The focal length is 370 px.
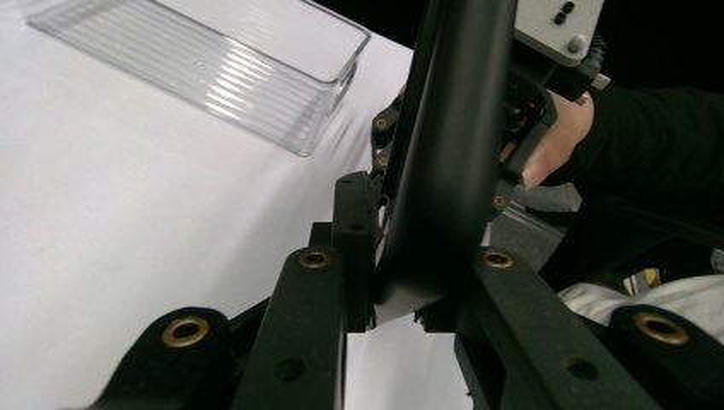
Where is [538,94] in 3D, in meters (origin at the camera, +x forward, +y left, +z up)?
(0.198, -0.095, 0.059)

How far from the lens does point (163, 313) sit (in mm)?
202

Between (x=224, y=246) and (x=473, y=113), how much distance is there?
20.7cm

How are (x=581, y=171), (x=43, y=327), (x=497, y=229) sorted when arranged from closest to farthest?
(x=43, y=327)
(x=581, y=171)
(x=497, y=229)

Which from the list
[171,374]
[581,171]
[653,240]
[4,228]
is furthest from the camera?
[653,240]

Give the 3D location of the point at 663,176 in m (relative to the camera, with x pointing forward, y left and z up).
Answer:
(0.304, -0.250, 0.024)

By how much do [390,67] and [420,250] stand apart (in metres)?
0.396

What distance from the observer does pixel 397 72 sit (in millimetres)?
424

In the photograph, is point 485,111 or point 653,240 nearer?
point 485,111

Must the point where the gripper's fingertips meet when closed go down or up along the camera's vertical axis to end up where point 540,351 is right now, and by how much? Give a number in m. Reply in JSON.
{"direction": "down", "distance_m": 0.020}

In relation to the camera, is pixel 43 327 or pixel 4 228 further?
pixel 4 228

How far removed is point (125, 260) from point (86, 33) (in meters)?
0.220

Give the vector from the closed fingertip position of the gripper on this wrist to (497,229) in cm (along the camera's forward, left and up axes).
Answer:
(116.8, -45.8, -8.3)

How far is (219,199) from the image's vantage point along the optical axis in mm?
255

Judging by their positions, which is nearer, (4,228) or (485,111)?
(485,111)

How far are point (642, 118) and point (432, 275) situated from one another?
30.4 cm

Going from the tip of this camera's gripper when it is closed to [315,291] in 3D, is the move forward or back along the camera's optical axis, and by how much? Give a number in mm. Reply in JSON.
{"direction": "back", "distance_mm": 43}

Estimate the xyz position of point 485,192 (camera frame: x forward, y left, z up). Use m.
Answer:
(0.066, -0.022, 0.002)

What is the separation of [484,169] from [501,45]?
0.88 inches

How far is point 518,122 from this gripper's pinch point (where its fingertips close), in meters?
0.118

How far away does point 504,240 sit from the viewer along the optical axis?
125.7 cm

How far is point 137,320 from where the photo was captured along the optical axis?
0.642ft

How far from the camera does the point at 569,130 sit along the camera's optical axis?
9.69 inches

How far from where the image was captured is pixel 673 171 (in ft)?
0.986

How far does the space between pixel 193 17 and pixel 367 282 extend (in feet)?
1.284

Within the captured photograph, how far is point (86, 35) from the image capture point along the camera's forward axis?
306 mm

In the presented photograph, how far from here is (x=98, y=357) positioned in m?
0.181
